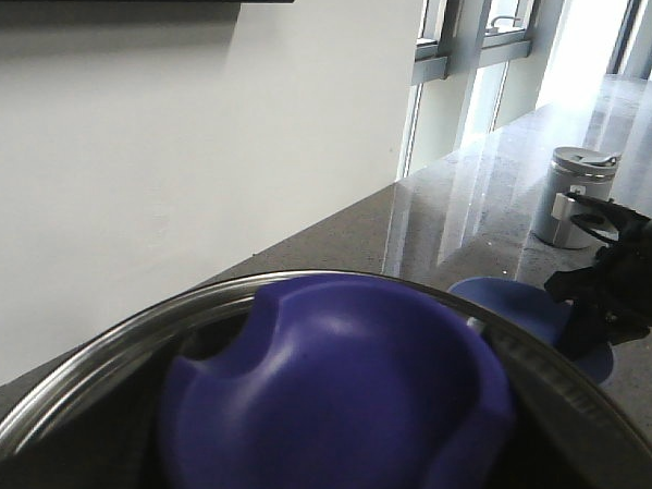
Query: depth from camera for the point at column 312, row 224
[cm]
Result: 74.3 centimetres
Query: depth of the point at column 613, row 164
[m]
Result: 0.719 metres
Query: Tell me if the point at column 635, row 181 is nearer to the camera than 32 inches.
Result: nope
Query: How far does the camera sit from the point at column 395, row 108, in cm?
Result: 81.2 centimetres
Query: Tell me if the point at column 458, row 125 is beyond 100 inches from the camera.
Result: nope
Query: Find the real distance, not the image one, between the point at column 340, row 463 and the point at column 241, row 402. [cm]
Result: 1.8 centimetres
